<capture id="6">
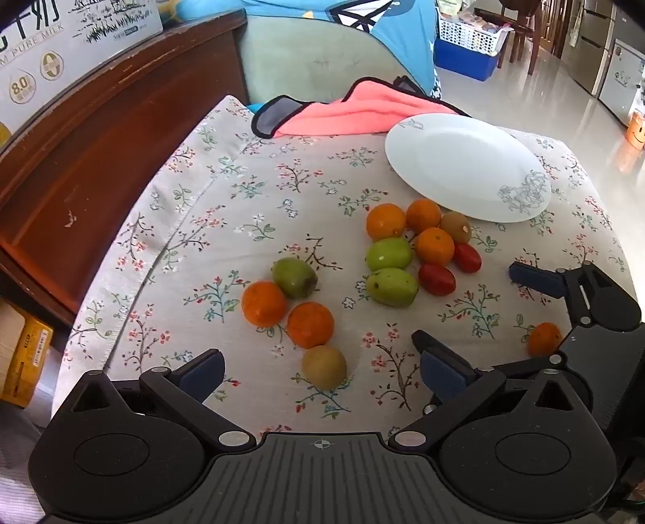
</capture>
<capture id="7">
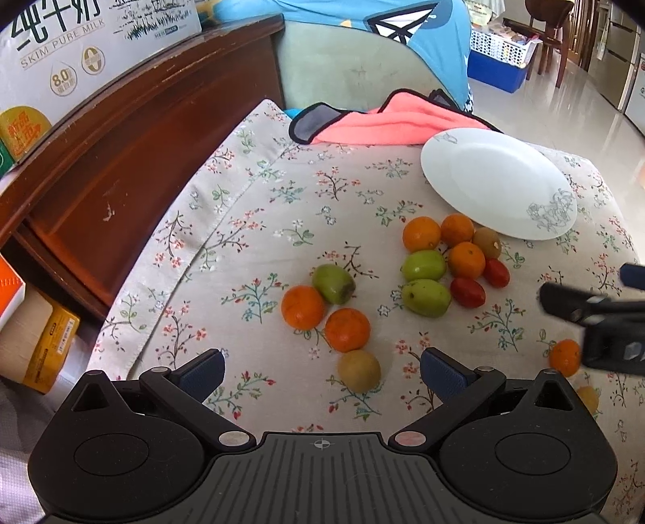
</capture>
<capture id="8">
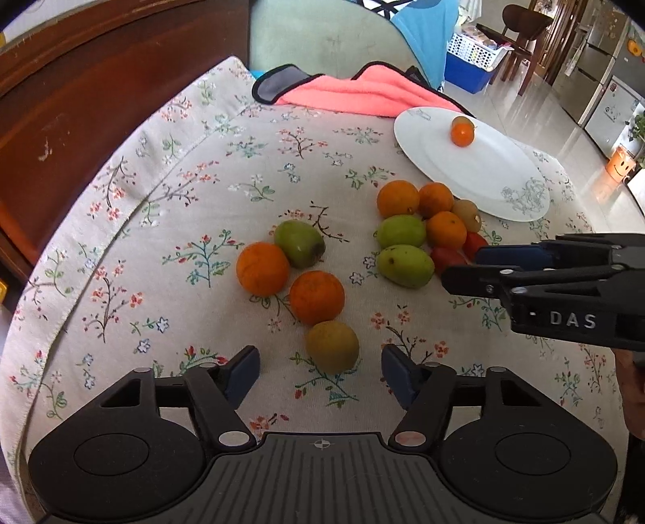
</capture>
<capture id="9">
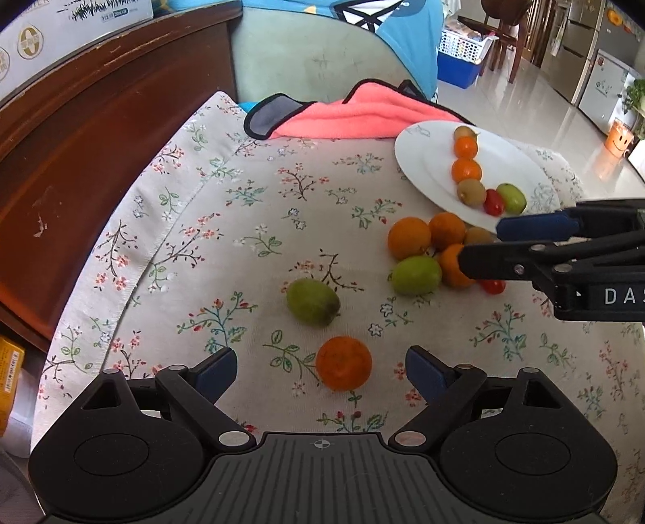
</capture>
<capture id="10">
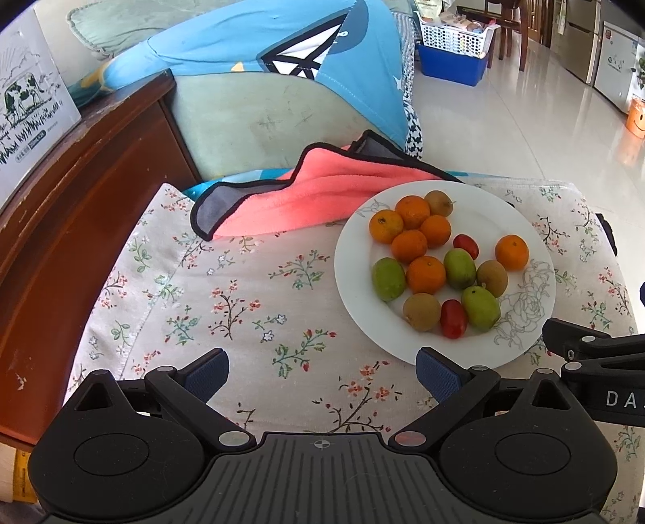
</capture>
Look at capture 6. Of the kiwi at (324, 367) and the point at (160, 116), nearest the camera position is the kiwi at (324, 367).
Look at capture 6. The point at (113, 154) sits 23 cm from the camera.
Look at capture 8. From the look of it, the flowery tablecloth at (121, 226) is 20 cm from the camera.
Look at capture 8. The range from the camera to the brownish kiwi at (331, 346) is 15 cm.
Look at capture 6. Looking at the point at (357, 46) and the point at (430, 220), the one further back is the point at (357, 46).
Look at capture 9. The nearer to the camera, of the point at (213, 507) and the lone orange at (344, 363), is the point at (213, 507).
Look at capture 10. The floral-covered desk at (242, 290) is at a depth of 28 cm.
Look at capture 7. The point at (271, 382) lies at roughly 21 cm from the camera.
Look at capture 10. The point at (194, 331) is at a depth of 26 cm.
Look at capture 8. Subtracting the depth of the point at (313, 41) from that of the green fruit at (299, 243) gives -18 cm.
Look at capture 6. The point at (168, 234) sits 28 cm from the camera.
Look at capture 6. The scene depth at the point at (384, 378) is 19 cm.
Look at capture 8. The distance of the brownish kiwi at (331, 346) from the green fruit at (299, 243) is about 7 cm.
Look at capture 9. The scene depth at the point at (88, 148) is 17 cm.
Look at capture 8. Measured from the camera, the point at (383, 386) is 16 cm away.
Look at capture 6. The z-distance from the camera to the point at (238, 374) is 20 cm.
